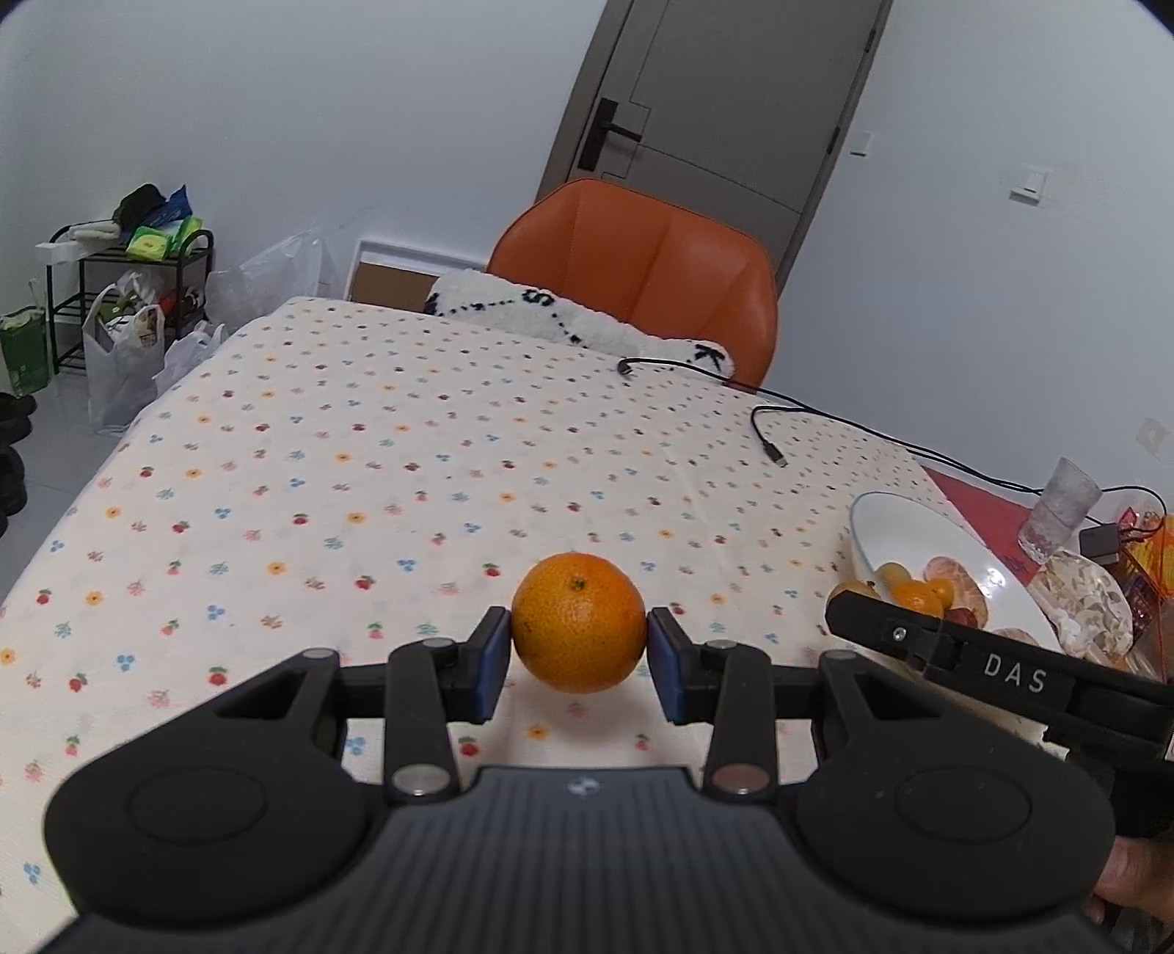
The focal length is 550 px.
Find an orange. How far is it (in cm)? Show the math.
Position in the image: (577, 624)
Edges: (578, 552), (578, 693)
Size in the image = 693 - 552 = 141 px
Real size: about 3.9 cm
Distance from the camera = focal length * real size / size in the image = 550 * 3.9 / 141 = 15.2 cm
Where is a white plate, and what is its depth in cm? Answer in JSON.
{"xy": [894, 528], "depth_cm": 35.1}
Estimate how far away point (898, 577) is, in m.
0.28
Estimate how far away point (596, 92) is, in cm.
126.1
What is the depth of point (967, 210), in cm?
94.2
